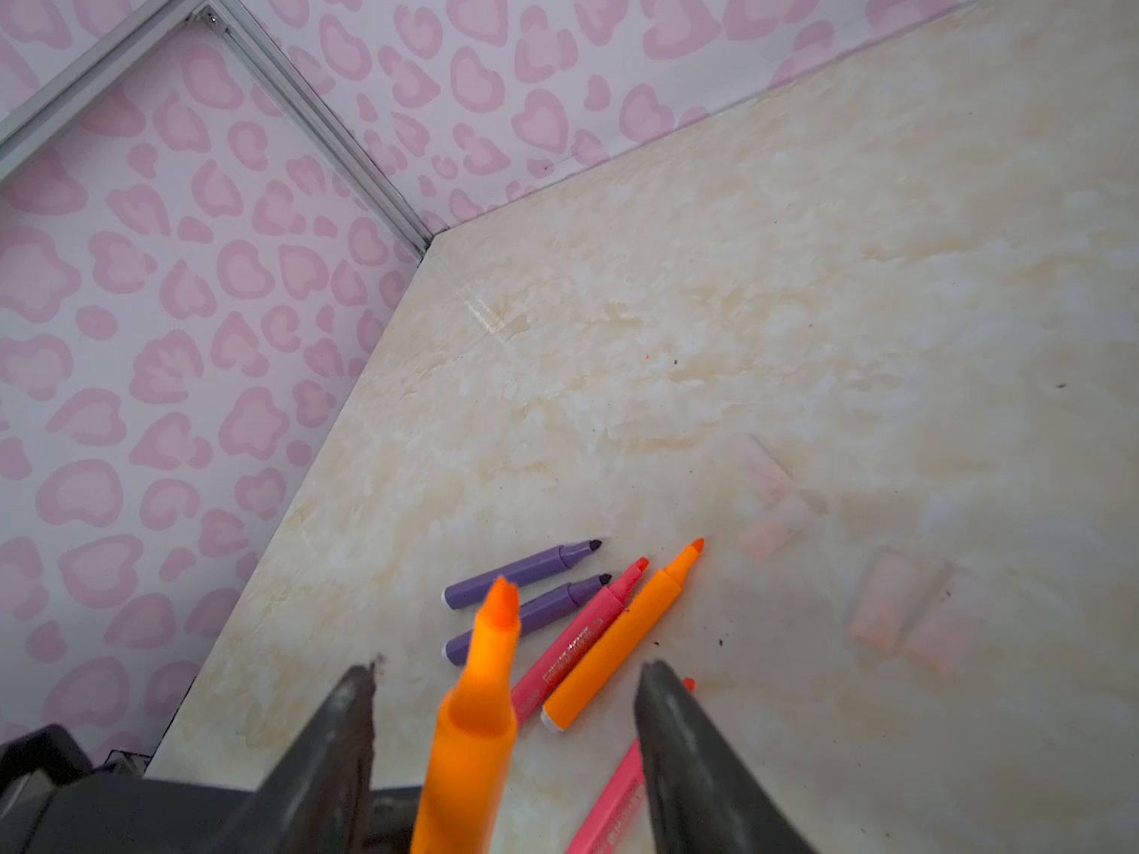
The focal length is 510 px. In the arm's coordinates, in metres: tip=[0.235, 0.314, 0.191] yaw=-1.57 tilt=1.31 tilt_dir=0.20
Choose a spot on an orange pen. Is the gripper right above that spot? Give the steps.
Orange pen: at (468, 767)
Spot straight below the gripper: (496, 693)
Gap right in the image ≈ -0.007 m
Gap up in the image ≈ -0.010 m
Image right, in the arm's axes = (cos(yaw), sin(yaw)) = (cos(-1.57), sin(-1.57)) = (0.001, -1.000)
Image up, in the arm's axes = (-sin(yaw), cos(yaw)) = (1.000, 0.001)
Move = gap right × image right + gap up × image up = -0.007 × (0.001, -1.000) + (-0.010) × (1.000, 0.001) = (-0.010, 0.007) m
New position = tip + move = (0.235, 0.314) + (-0.010, 0.007) = (0.225, 0.321) m
Distance to move = √((-0.010)² + 0.007²) = 0.012 m
Lined up (within 0.02 m)? 0.012 < 0.02, so yes
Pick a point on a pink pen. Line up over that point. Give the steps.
Pink pen: at (589, 625)
Spot straight below the gripper: (496, 693)
Gap right in the image ≈ -0.067 m (measured in the arm's xy plane; from this camera angle, the point appears right of the landing spot)
Gap up in the image ≈ 0.084 m
Image right, in the arm's axes = (cos(yaw), sin(yaw)) = (cos(-1.57), sin(-1.57)) = (0.001, -1.000)
Image up, in the arm's axes = (-sin(yaw), cos(yaw)) = (1.000, 0.001)
Move = gap right × image right + gap up × image up = -0.067 × (0.001, -1.000) + 0.084 × (1.000, 0.001) = (0.084, 0.067) m
New position = tip + move = (0.235, 0.314) + (0.084, 0.067) = (0.319, 0.381) m
Distance to move = √(0.084² + 0.067²) = 0.107 m
Lined up already (within 0.02 m)? 0.107 ≥ 0.02, so no
